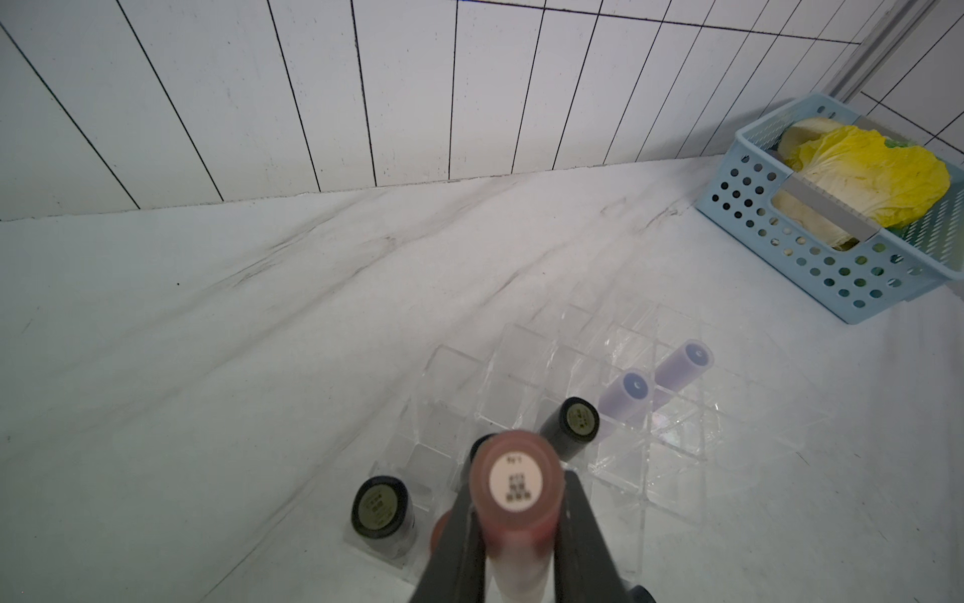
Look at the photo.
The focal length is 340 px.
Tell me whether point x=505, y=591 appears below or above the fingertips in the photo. below
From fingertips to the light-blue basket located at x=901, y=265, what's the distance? ~388 mm
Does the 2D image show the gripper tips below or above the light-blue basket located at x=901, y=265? below
